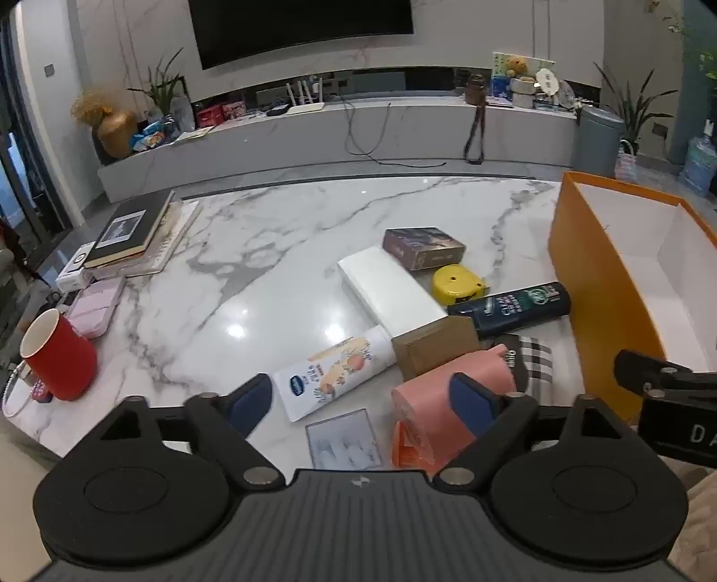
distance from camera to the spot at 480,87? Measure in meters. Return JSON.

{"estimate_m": 1.377}

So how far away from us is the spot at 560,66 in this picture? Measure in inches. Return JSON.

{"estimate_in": 52.2}

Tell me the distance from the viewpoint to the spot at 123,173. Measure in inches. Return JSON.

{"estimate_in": 71.7}

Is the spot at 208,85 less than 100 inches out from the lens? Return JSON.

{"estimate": true}

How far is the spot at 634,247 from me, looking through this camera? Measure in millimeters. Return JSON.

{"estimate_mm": 361}

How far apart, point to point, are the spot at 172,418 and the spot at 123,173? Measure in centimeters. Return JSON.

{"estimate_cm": 256.1}

